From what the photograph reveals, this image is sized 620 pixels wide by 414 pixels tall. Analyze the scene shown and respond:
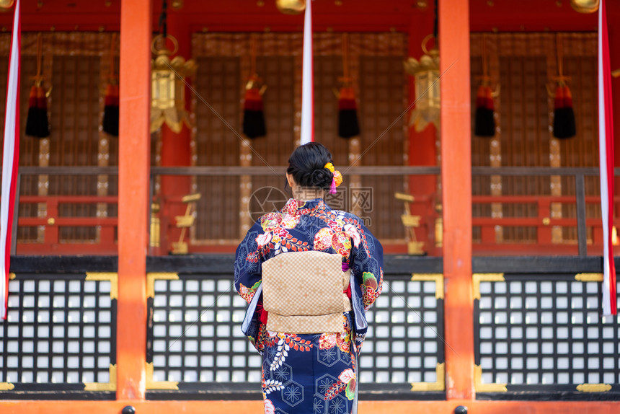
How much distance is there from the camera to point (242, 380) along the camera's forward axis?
8.59 meters

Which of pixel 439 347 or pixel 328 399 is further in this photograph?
pixel 439 347

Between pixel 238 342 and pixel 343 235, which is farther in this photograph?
pixel 238 342

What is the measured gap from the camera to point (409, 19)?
46.3 ft

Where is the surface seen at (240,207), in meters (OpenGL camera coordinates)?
(-0.86, 0.00, -14.89)

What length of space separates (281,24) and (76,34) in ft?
8.39

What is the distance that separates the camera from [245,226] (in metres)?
14.9

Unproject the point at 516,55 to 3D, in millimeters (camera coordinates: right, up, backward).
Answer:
(2531, 1850, -14750)

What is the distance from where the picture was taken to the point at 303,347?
5266mm

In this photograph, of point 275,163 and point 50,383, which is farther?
point 275,163

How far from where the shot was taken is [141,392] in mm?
8445

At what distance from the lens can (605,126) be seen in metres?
8.18

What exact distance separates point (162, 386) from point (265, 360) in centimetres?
320

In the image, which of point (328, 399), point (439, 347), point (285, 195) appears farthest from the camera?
point (285, 195)

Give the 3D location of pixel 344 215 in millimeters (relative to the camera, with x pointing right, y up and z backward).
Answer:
(156, -38, -5488)

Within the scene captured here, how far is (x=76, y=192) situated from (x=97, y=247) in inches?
59.3

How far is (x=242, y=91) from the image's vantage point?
1491cm

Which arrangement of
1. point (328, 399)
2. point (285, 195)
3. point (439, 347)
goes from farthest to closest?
point (285, 195) > point (439, 347) > point (328, 399)

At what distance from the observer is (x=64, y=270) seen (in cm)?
870

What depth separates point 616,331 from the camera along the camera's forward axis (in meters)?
8.71

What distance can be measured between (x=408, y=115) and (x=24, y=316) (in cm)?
700

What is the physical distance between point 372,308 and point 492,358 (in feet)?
3.07

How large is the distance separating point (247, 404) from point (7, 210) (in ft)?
6.99
